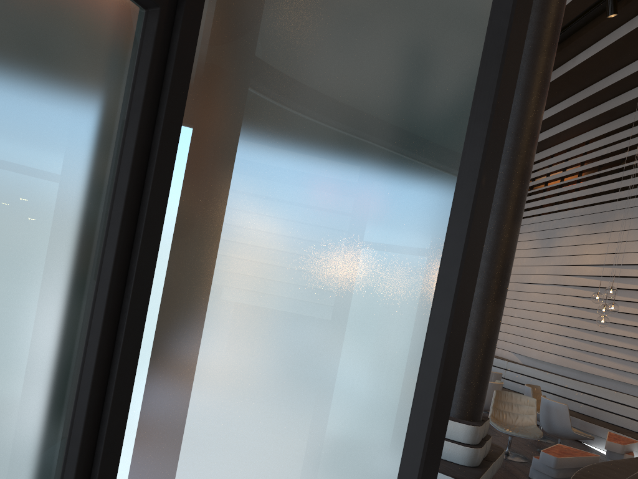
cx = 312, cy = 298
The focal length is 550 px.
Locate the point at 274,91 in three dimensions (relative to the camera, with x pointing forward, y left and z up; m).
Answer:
(0.80, 0.06, 0.30)

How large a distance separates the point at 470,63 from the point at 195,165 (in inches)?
16.8

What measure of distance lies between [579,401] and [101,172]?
10.1m

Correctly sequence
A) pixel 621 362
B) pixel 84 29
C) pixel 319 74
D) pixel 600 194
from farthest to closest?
pixel 600 194, pixel 621 362, pixel 319 74, pixel 84 29

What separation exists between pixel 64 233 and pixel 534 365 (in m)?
11.0

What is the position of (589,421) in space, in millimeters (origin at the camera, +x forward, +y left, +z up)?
(8687, -4382, -1942)

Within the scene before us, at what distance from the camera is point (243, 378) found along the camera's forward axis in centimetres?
79

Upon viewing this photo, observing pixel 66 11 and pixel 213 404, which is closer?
pixel 66 11

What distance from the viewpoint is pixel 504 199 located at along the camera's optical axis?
503 centimetres

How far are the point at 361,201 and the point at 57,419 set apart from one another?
1.65ft

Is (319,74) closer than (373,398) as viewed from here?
No

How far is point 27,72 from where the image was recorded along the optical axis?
61 centimetres

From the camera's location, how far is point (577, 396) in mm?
9458

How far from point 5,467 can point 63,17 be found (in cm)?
55

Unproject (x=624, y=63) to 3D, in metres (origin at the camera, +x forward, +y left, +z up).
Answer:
(8.15, -4.63, 3.50)

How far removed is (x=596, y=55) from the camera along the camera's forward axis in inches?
319

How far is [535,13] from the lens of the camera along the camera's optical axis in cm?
501

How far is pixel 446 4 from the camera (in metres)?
0.67

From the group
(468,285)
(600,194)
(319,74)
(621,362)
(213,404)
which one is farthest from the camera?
(600,194)

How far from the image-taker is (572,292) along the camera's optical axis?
31.8 feet

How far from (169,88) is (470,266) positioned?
487 mm

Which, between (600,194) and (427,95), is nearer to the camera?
(427,95)

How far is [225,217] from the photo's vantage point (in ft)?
2.70
